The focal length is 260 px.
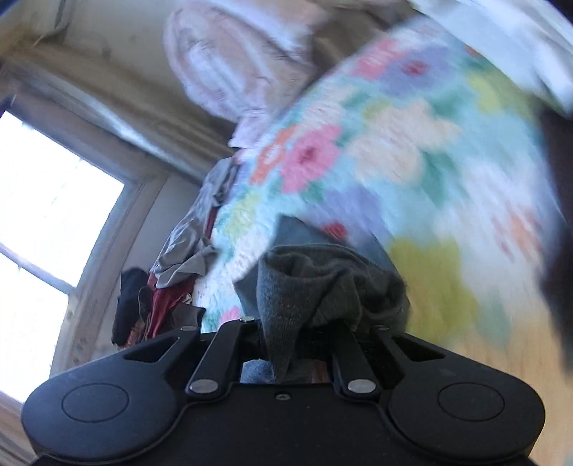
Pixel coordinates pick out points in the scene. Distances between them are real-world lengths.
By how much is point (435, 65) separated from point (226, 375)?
1.518 feet

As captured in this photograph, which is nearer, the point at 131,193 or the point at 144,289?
the point at 144,289

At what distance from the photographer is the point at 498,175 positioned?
174mm

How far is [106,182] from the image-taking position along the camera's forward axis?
4.161ft

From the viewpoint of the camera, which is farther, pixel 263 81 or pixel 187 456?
pixel 263 81

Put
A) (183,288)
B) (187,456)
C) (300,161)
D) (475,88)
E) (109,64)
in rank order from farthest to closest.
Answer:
(109,64) > (183,288) > (300,161) > (475,88) > (187,456)

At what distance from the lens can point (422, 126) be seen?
27.4 cm

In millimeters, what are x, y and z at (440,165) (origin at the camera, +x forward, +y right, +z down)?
(235, 166, -88)

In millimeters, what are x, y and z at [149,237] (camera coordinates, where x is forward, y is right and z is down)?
(1272, -689, -64)

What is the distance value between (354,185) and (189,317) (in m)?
0.46

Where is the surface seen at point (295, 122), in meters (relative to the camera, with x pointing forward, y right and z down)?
(0.601, 0.033, -0.312)

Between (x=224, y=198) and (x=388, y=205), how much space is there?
576 mm

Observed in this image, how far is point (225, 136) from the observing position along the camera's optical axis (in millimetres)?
1432

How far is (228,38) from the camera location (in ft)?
2.07

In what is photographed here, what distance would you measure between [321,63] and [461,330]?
0.88m

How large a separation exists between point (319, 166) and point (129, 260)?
1135mm

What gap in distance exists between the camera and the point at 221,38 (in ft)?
2.08

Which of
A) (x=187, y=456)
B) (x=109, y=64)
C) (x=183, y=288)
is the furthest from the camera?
(x=109, y=64)

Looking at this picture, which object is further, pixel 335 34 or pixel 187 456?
pixel 335 34

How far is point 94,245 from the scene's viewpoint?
1123mm

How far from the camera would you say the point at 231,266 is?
54.1cm

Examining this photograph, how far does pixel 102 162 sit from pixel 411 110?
1550mm

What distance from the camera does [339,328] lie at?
9.1 centimetres
